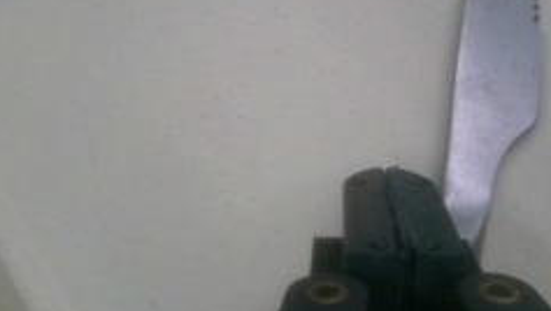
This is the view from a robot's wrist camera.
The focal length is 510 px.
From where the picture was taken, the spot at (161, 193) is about 0.14 meters away.
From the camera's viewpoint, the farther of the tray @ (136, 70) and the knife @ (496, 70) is the tray.
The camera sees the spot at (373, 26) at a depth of 0.13 meters.
